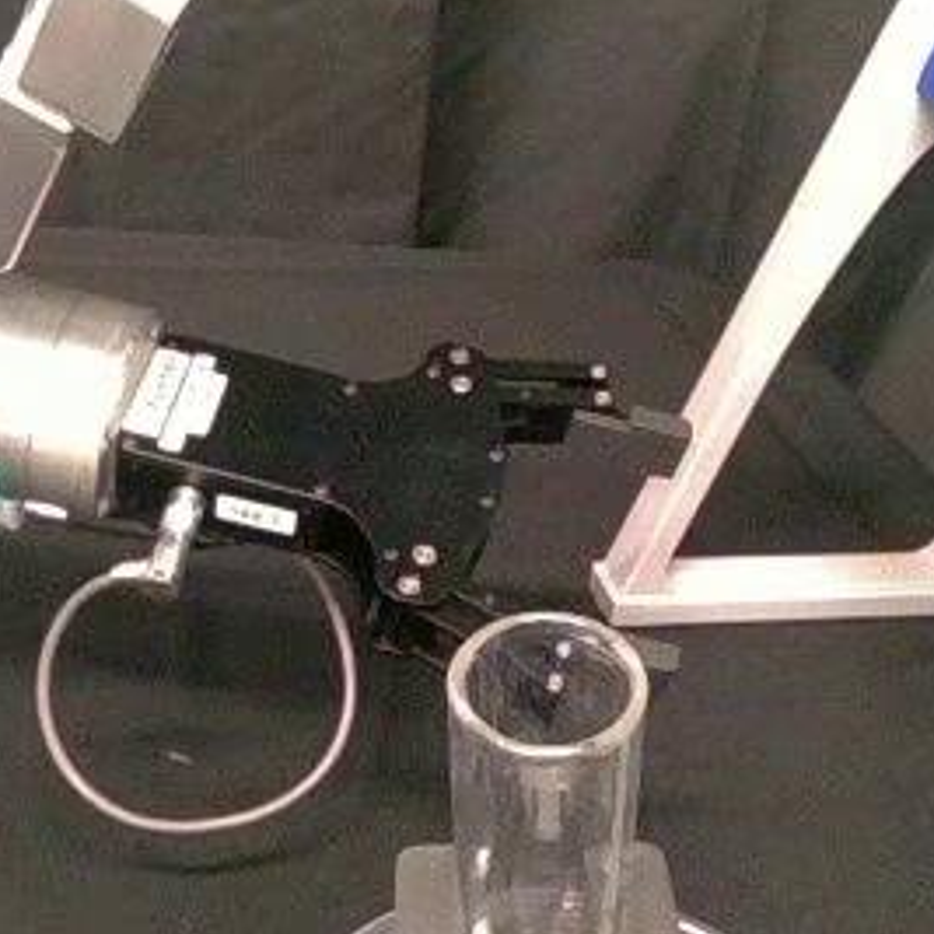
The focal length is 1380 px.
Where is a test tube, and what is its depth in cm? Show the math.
Location: (550, 687)
Opposite edges: (460, 890), (620, 890)
Span in the image = 620 − 460 = 160 px
True span ≈ 1.6 cm
Distance = focal length × true span / span in the image = 1380 × 1.6 / 160 = 13.8 cm
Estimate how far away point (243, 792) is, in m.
0.409
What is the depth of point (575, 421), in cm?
39.1
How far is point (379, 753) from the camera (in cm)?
43.1
